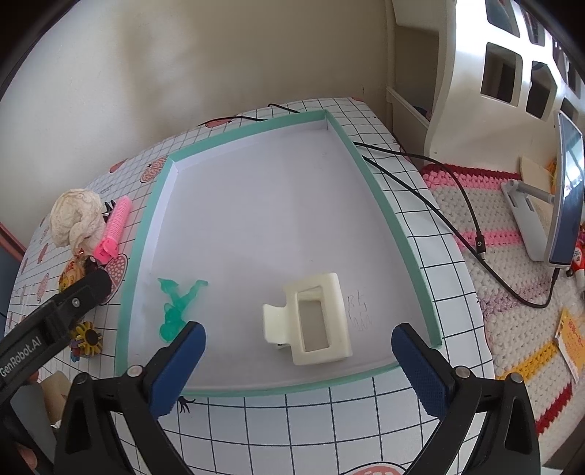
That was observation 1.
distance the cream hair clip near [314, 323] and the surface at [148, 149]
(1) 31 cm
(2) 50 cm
2
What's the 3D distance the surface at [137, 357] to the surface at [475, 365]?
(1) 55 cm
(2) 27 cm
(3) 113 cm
2
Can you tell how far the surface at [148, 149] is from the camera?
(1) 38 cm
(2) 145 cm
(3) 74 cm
1
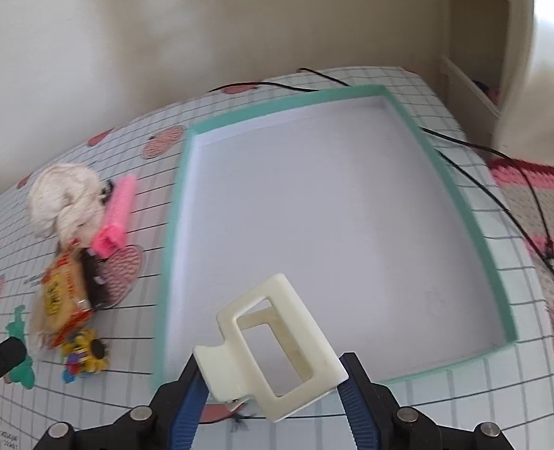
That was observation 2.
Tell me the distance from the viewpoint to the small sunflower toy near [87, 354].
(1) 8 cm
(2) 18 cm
2
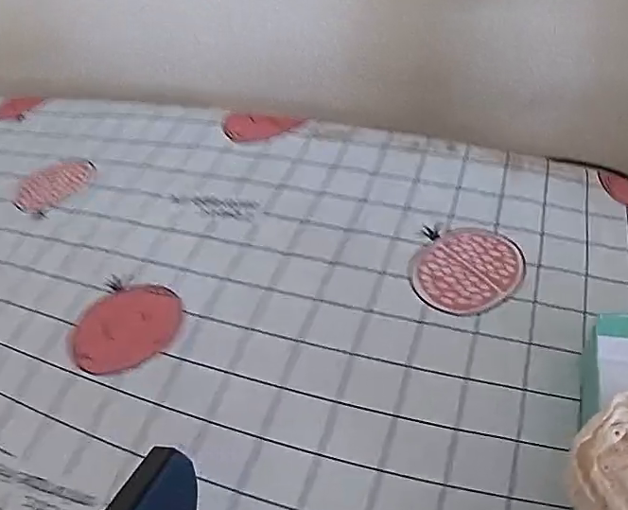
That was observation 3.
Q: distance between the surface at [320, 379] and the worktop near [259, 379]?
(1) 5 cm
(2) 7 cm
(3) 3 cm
3
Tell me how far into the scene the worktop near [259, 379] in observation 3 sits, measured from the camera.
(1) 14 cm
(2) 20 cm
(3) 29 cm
3
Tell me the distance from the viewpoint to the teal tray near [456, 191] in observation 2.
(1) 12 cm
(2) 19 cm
2
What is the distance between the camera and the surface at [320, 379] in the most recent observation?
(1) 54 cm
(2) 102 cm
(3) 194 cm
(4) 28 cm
4
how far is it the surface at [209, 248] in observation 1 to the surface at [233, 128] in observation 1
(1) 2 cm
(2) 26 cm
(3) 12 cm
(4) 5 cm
2
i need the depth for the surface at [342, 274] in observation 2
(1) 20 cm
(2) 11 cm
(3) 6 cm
1
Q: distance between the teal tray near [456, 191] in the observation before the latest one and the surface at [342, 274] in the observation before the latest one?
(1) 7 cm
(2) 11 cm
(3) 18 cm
2
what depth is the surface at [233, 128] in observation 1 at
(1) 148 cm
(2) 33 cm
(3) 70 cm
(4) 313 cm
2
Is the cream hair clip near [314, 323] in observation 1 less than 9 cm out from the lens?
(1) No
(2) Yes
1
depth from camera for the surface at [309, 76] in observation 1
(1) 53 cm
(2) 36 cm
2
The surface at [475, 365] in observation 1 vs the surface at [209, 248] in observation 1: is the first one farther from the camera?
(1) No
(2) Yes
1
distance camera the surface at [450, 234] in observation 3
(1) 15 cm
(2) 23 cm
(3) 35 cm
3
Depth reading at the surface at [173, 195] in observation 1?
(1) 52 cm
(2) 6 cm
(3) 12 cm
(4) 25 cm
4
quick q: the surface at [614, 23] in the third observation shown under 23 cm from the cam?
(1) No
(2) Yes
1
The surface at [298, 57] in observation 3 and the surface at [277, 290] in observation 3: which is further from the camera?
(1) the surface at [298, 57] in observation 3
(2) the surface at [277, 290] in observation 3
1
